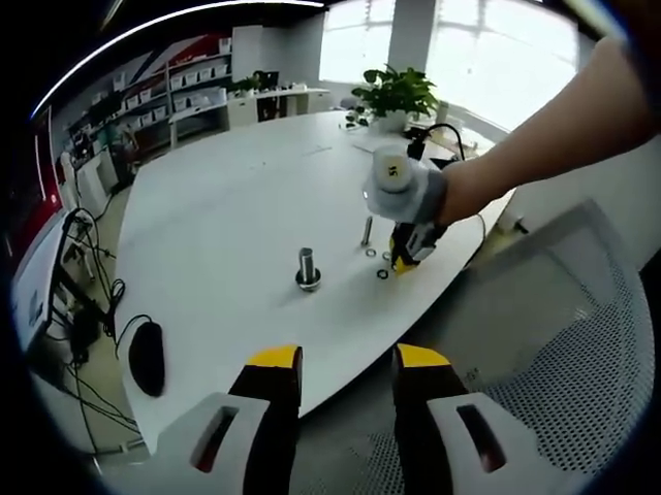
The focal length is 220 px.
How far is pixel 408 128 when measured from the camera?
1.00m

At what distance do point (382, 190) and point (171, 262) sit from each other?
386 mm

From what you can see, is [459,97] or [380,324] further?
[459,97]

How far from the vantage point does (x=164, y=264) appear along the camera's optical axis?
30.8 centimetres

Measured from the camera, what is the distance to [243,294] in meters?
0.29

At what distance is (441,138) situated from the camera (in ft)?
3.35

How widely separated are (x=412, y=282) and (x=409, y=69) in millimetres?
1035

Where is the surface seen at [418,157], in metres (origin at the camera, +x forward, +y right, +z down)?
(0.200, 0.076, -0.096)

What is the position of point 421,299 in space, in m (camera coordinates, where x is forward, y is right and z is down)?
(0.313, 0.117, 0.074)

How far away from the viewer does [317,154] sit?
26.08 inches

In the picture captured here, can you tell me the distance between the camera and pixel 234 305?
278mm

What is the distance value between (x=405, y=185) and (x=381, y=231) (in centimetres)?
23.4

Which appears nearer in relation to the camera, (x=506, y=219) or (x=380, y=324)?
(x=380, y=324)

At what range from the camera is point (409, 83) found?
76.4 cm

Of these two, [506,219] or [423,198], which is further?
[506,219]

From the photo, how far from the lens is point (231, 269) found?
32.1cm

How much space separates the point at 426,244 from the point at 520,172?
144 millimetres

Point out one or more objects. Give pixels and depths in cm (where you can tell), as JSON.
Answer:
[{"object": "black mouse", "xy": [146, 358]}, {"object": "potted plant", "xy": [392, 98], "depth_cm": 80.1}, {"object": "stud", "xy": [307, 268], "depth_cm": 28.1}, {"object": "washers", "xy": [383, 273], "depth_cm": 34.3}, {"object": "mesh chair", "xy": [578, 340]}]
